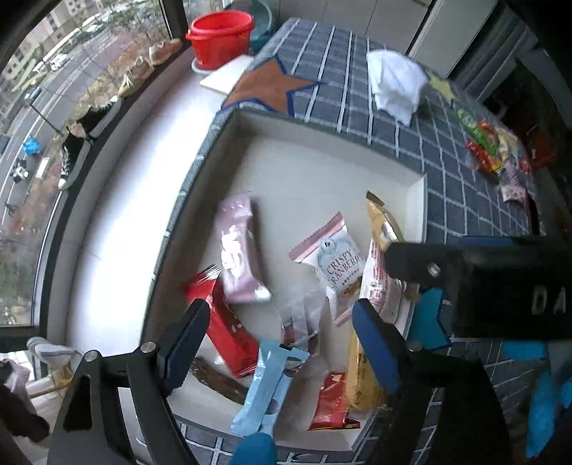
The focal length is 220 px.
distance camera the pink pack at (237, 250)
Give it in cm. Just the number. 18
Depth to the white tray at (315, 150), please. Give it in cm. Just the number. 22
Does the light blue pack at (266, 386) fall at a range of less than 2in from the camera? No.
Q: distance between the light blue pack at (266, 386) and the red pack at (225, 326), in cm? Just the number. 6
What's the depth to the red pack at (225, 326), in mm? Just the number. 157
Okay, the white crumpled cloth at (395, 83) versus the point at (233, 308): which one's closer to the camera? point at (233, 308)
